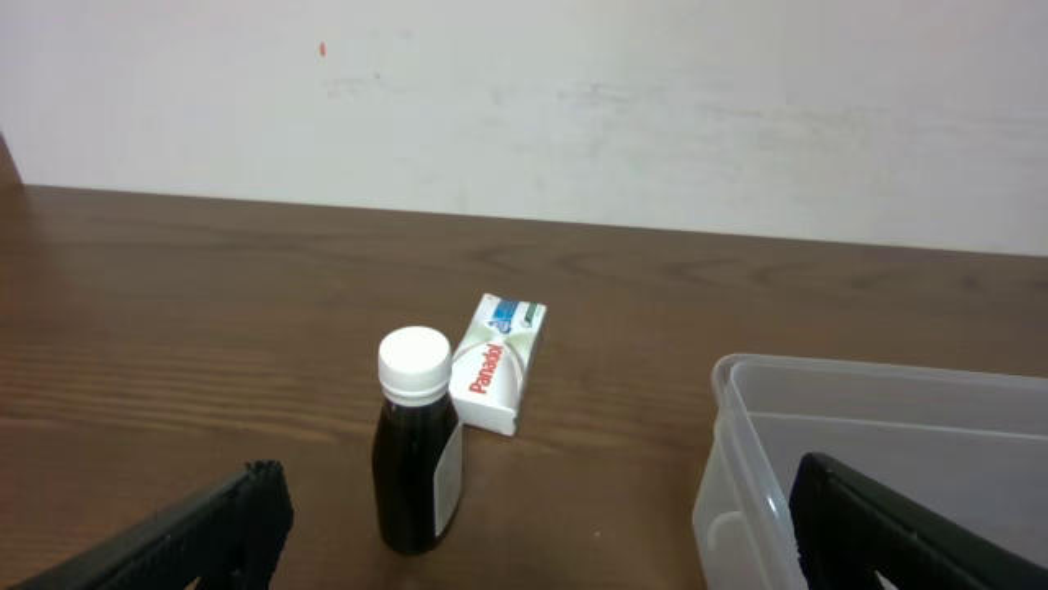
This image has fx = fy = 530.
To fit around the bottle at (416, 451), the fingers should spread 3.9 centimeters.
